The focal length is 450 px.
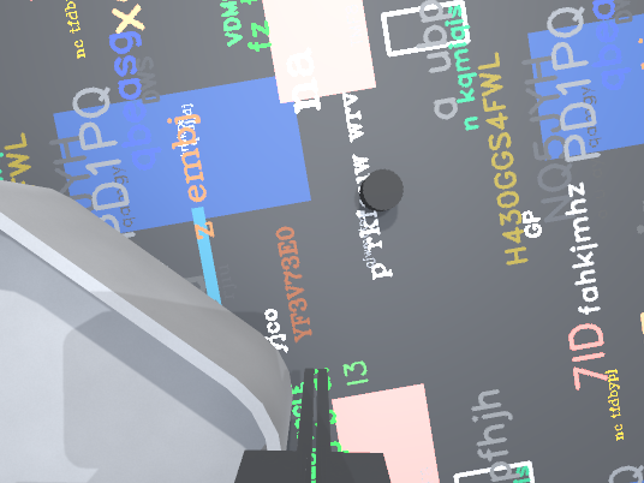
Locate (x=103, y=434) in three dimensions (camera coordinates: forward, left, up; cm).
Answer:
(19.5, 9.7, -8.6)

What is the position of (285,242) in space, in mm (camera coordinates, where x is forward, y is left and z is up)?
(198, 16, 0)

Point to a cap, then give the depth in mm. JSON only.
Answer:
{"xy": [381, 190], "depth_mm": 185}

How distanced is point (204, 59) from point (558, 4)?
0.507 ft

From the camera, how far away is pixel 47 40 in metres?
0.195

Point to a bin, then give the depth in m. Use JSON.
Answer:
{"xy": [84, 381], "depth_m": 0.195}

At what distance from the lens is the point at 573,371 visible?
202 mm

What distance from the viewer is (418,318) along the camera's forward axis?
200 mm

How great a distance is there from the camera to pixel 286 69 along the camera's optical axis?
197 millimetres

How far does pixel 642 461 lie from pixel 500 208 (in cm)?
13.5

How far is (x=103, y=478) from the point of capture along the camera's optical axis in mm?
196

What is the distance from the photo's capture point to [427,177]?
199mm

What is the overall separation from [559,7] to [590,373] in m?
0.162

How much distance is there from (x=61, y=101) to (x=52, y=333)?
0.101 m

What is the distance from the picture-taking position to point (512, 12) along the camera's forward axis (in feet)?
0.651

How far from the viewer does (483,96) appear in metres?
0.199
